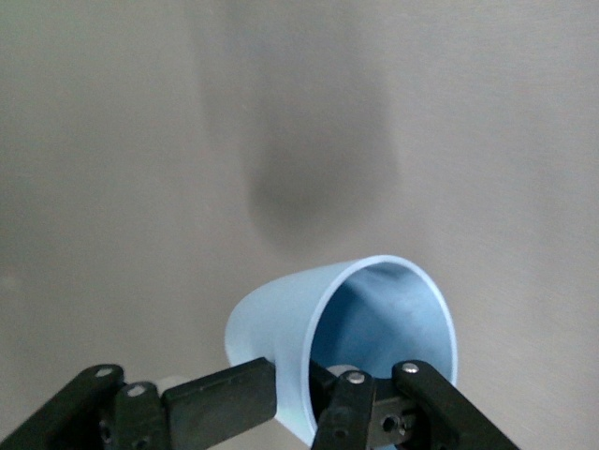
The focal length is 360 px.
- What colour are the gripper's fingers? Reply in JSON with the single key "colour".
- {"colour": "black"}
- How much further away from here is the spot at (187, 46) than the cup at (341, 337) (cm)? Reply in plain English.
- Close to 8.8 centimeters.
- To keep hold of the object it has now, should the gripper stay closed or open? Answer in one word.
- Closed
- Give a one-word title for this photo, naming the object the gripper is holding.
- Cup
